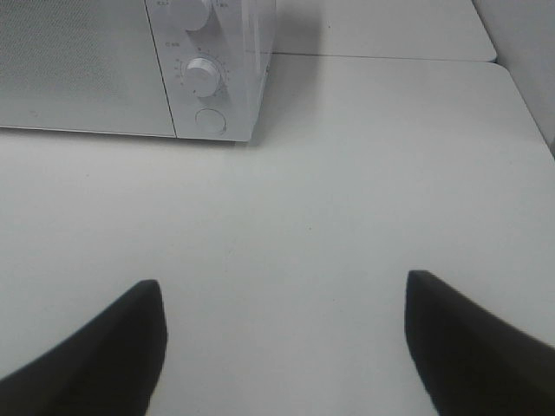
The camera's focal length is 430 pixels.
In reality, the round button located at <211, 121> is 35 millimetres wide.
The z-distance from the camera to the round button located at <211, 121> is 506 millimetres.
